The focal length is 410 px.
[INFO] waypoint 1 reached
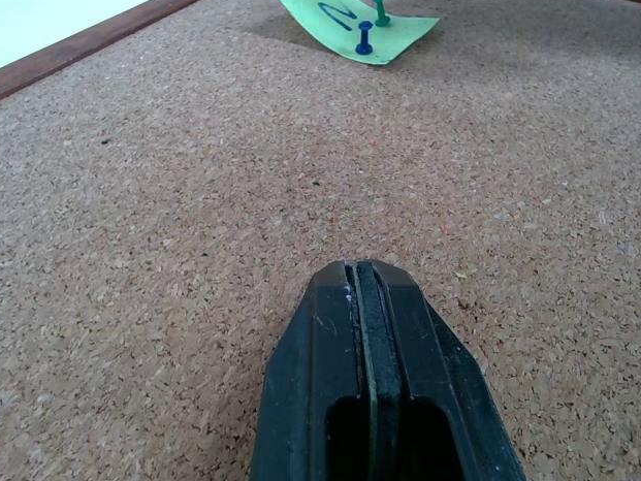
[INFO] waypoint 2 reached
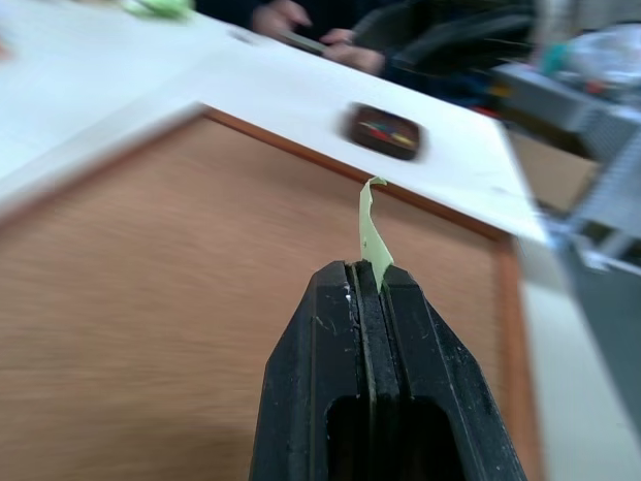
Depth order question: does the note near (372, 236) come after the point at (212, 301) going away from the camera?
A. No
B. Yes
A. No
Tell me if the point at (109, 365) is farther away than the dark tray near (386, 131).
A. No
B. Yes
A. No
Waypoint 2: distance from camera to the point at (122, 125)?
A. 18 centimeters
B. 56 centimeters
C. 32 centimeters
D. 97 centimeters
C. 32 centimeters
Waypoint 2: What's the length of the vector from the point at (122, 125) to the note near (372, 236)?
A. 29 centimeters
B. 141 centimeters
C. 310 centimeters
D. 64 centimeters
A. 29 centimeters
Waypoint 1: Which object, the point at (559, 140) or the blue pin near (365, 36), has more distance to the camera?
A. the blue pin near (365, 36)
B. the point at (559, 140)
A. the blue pin near (365, 36)
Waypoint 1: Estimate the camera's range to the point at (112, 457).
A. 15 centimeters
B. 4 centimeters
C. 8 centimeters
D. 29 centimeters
C. 8 centimeters
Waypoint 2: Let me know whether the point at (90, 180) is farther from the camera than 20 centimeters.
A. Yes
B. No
A. Yes
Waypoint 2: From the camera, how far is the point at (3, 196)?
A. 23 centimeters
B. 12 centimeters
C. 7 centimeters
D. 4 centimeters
A. 23 centimeters
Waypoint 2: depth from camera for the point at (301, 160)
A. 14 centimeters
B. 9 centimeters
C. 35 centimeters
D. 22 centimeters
C. 35 centimeters
